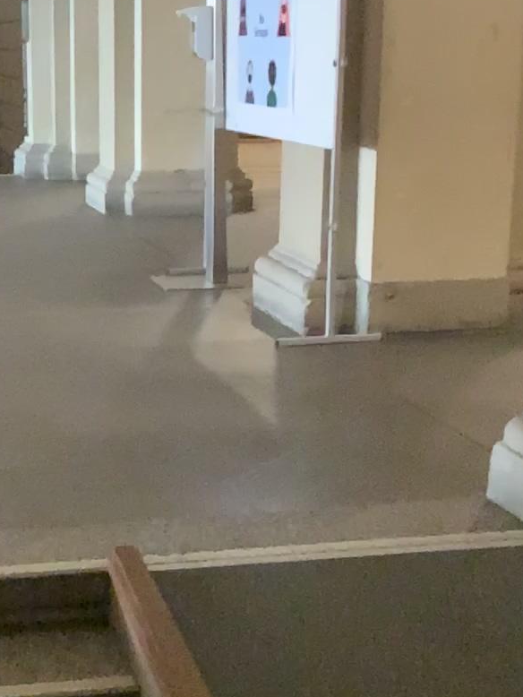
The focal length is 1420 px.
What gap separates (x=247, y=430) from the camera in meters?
4.19

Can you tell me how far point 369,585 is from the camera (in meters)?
3.09

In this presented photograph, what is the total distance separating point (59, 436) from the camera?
4061mm

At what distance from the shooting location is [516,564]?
3235mm

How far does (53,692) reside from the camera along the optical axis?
9.16 feet

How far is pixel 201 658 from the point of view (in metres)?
2.72
